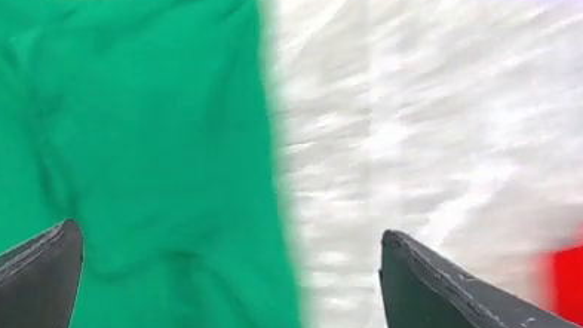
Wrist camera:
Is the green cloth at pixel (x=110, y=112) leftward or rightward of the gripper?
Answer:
Left
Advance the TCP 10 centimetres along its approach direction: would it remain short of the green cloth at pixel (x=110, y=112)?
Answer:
Yep
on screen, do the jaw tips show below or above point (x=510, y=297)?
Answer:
Above
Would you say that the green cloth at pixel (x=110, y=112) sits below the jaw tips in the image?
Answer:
Nope
